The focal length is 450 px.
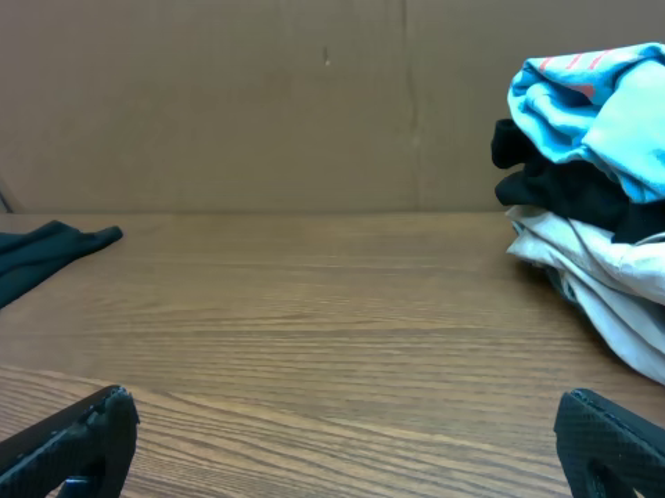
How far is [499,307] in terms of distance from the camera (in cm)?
41.9

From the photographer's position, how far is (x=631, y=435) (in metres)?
0.070

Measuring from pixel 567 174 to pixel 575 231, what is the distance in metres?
0.048

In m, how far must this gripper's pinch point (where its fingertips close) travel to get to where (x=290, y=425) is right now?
0.259

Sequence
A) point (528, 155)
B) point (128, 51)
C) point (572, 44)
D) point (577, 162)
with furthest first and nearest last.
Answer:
1. point (128, 51)
2. point (572, 44)
3. point (528, 155)
4. point (577, 162)

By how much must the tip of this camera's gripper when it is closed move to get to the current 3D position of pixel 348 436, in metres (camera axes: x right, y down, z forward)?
(0.009, 0.098, 0.221)

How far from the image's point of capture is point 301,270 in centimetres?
53.9

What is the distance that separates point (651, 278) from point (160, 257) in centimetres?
56.8

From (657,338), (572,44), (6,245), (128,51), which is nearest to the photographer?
(657,338)

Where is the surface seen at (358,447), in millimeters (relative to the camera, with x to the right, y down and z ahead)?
(18, 136, 307)

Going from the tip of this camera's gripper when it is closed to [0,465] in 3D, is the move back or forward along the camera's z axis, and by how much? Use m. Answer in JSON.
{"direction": "back", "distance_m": 0.033}

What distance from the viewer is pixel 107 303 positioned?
21.12 inches

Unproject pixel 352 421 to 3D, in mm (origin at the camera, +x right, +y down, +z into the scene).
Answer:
(15, 126, 328)

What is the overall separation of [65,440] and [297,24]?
55.8 centimetres

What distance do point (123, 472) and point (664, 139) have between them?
33.3 cm

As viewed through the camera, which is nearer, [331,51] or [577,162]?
[577,162]

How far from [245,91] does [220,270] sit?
0.246 meters

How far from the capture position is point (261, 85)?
0.601 meters

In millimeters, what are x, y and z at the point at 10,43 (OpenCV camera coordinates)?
(-493, -315, 694)

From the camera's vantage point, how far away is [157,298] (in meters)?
0.533

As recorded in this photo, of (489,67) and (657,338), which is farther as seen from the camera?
(489,67)

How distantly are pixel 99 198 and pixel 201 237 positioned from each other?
0.284 meters

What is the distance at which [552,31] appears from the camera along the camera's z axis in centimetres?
46.8

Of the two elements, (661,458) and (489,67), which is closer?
(661,458)

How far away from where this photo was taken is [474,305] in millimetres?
427

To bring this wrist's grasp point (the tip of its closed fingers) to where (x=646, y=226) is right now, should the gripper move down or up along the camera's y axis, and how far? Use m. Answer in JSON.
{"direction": "up", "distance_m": 0.050}

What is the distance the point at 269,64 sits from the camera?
58.1 cm
